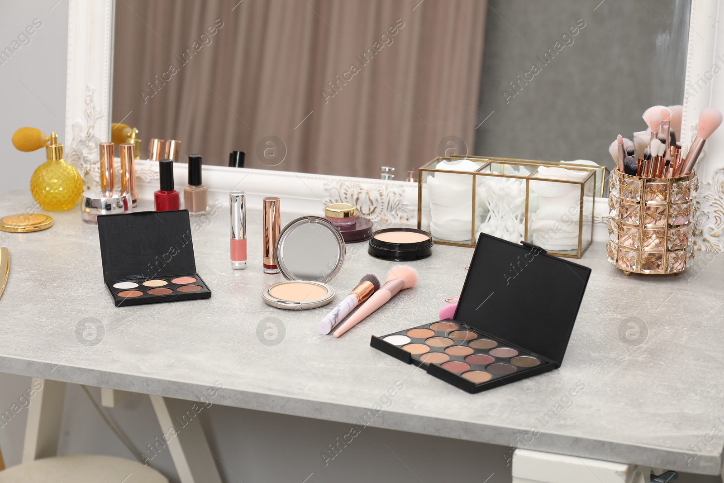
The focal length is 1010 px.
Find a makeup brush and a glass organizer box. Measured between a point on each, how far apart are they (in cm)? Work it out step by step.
Makeup brush: pixel (382, 295), depth: about 104.9 cm
Glass organizer box: pixel (509, 203), depth: about 121.6 cm
Gap in the image plane: about 18.6 cm
Depth gap = 121.6 - 104.9 = 16.7 cm
Distance = sqrt(gap in the image plane^2 + depth gap^2) = sqrt(18.6^2 + 16.7^2) = 25.0 cm
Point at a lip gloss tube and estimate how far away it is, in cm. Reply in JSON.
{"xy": [237, 229], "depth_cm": 113.7}
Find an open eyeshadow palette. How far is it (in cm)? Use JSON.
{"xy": [498, 320], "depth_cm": 97.5}
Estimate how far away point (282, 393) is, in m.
0.886
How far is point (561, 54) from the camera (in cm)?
122.9
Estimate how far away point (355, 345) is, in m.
0.970
